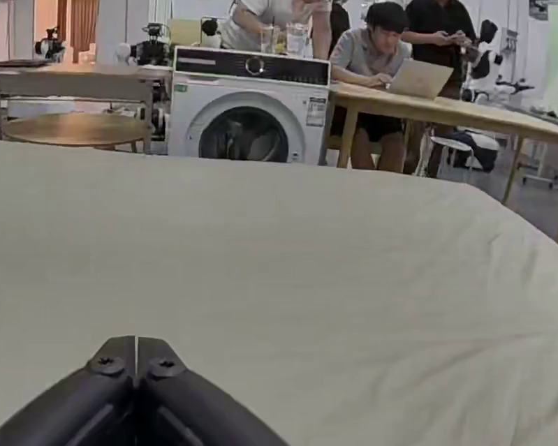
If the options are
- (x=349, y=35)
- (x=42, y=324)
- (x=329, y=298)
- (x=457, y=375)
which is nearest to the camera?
(x=42, y=324)

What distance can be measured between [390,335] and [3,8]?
6663 millimetres

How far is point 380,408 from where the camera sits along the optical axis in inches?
13.47

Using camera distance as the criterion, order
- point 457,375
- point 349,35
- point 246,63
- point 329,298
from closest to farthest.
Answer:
point 457,375
point 329,298
point 246,63
point 349,35

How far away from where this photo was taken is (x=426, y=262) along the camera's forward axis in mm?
631

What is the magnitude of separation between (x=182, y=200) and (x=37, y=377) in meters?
0.46

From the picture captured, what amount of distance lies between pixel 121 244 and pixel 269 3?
1.69 meters

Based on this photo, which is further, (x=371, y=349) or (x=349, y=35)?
(x=349, y=35)

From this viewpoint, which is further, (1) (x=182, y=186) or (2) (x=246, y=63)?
(2) (x=246, y=63)

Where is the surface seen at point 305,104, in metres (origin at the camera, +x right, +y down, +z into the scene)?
(0.111, -0.425, 1.434)

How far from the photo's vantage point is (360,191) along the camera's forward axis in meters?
0.91

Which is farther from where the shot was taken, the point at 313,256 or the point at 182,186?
the point at 182,186

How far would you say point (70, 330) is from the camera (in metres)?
0.34

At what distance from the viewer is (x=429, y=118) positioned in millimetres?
1537

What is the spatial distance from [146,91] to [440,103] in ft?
4.34

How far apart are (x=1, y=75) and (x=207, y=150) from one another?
90.8 cm

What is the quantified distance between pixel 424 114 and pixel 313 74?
0.49 meters

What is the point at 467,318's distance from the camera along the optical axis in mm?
496

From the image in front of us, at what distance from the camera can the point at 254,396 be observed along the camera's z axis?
12.94 inches

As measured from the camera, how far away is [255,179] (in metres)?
0.89

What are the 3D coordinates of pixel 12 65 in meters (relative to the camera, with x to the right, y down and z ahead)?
(-1.120, -0.680, 1.335)

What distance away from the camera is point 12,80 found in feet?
4.13

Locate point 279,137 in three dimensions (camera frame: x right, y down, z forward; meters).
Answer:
(0.009, -0.317, 1.496)
